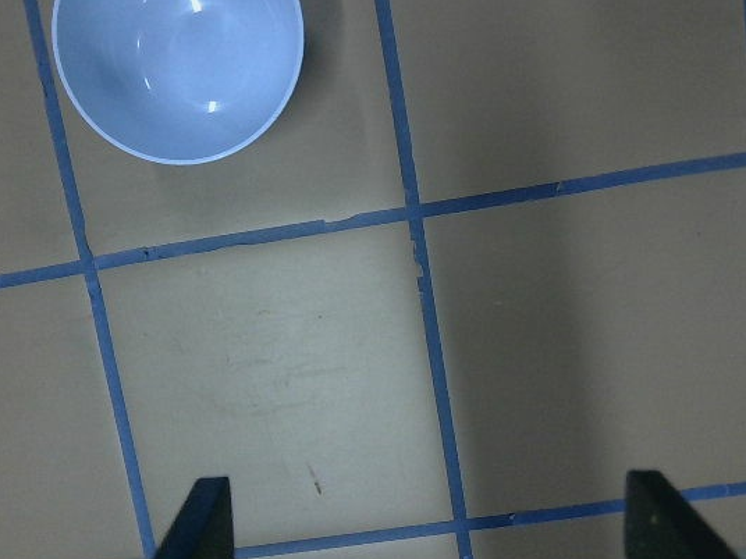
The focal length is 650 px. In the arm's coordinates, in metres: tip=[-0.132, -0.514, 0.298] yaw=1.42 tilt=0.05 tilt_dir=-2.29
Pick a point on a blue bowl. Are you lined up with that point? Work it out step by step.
Blue bowl: pixel (177, 17)
Spot straight below the gripper: (412, 300)
Error right in the picture ≈ -0.155 m
Error up in the picture ≈ 0.197 m
Picture right, in the arm's axes = (cos(yaw), sin(yaw)) = (cos(1.42), sin(1.42)) = (0.150, 0.989)
Picture up, in the arm's axes = (-sin(yaw), cos(yaw)) = (-0.989, 0.150)
Move = error right × picture right + error up × picture up = -0.155 × (0.150, 0.989) + 0.197 × (-0.989, 0.150) = (-0.218, -0.124) m
New position = tip + move = (-0.132, -0.514) + (-0.218, -0.124) = (-0.350, -0.638) m
Length of the move = √((-0.218)² + (-0.124)²) = 0.251 m
Lined up (within 0.02 m)? 0.251 ≥ 0.02, so no
